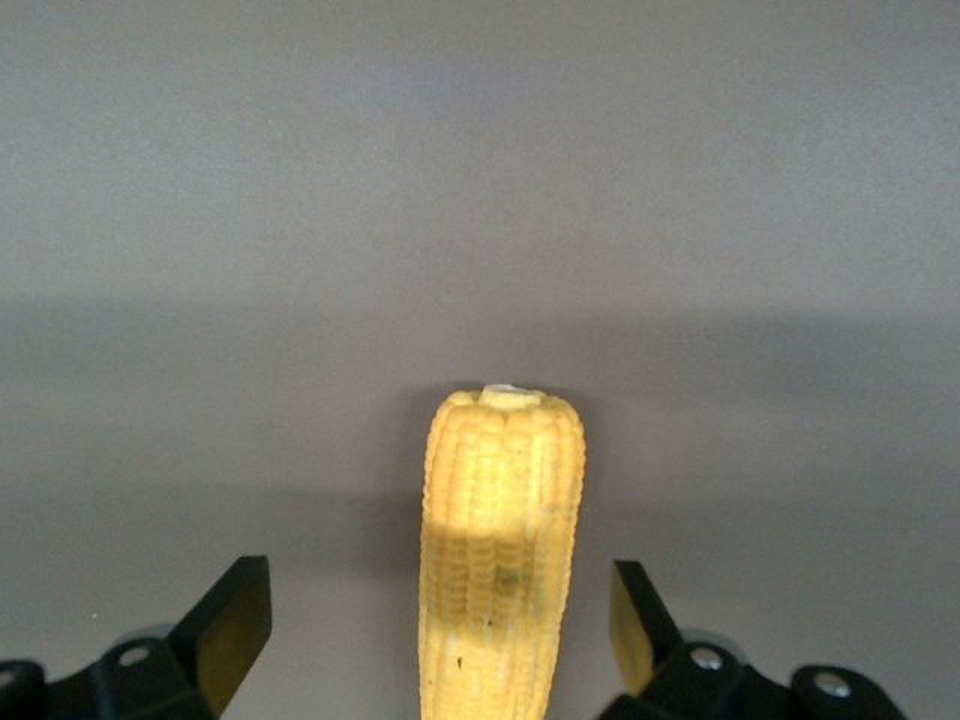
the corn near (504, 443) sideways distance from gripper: right by 0.017 metres
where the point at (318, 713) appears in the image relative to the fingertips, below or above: below
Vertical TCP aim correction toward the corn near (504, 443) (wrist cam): up
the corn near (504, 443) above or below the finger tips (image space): above
